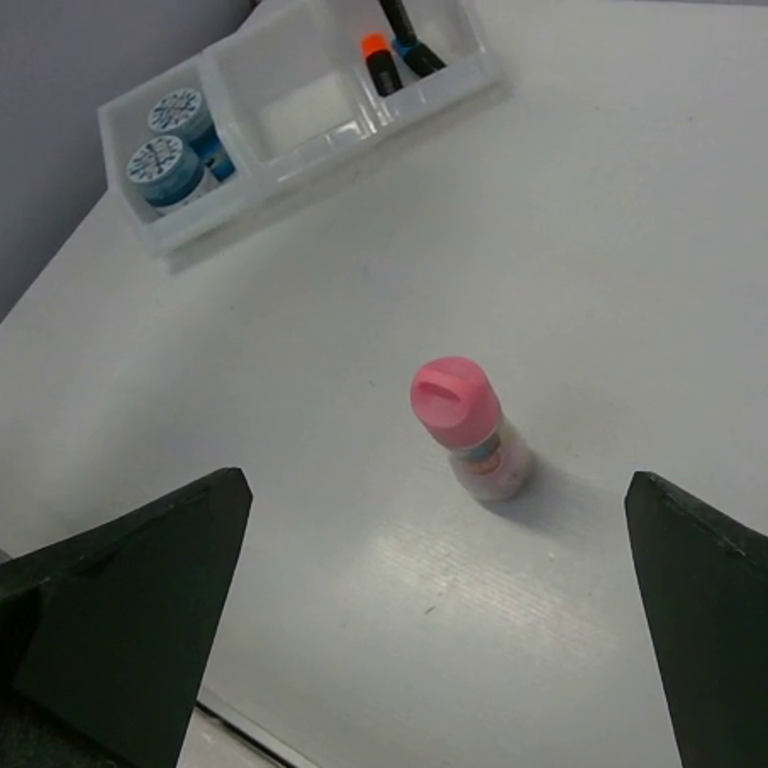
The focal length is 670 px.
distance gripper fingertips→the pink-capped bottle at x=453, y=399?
Close to 18.6cm.

